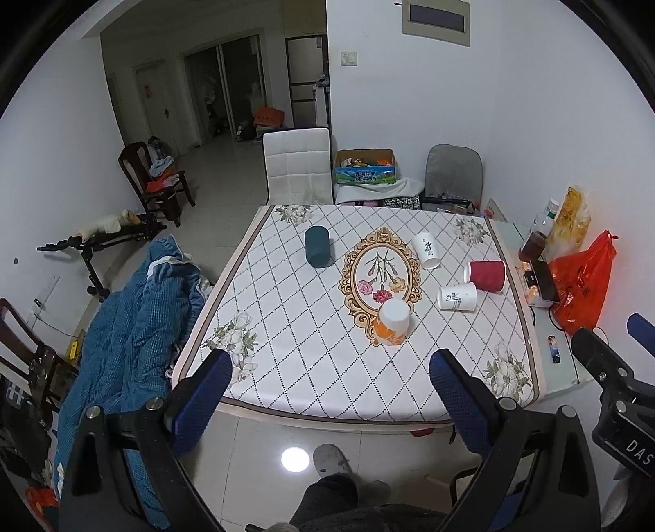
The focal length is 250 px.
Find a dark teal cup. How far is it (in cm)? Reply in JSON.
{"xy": [317, 246], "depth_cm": 68.1}
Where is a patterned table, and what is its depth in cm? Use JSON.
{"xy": [286, 351], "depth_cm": 54.7}
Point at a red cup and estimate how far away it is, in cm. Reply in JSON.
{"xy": [486, 275], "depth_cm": 58.2}
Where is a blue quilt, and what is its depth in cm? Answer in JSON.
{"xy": [131, 319], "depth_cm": 94.0}
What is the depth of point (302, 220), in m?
0.864
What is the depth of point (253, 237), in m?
0.821
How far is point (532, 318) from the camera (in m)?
0.548
